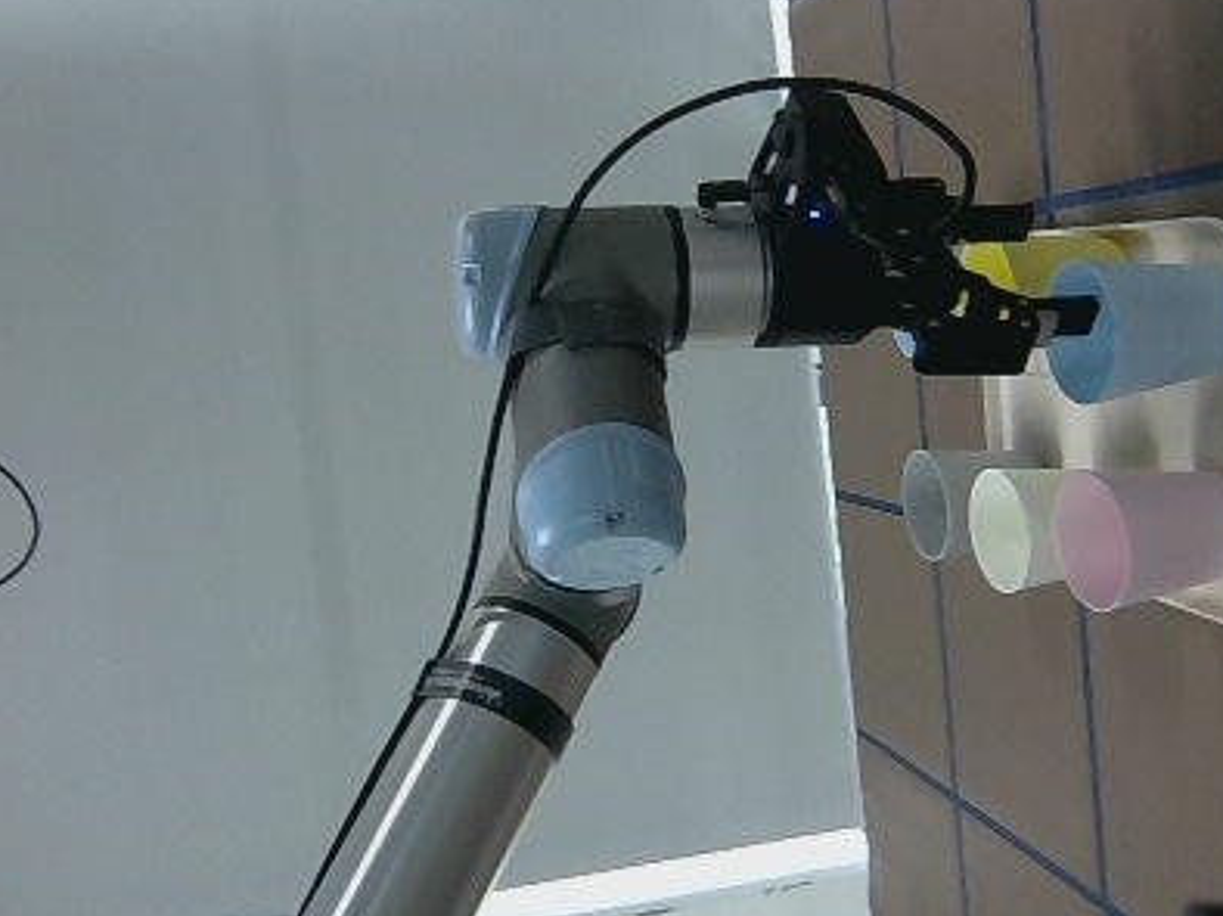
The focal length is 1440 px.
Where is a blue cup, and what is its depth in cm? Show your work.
Pixel: (1171, 324)
Edge pixels: (1145, 265), (1145, 389)
Size in pixels = 389 - 265 = 124 px
True size ~ 6.4 cm
Depth = focal length * true size / size in pixels = 1440 * 6.4 / 124 = 74.3 cm
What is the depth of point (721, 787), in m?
1.654
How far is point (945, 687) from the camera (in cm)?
120.2
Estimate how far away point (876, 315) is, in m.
0.712
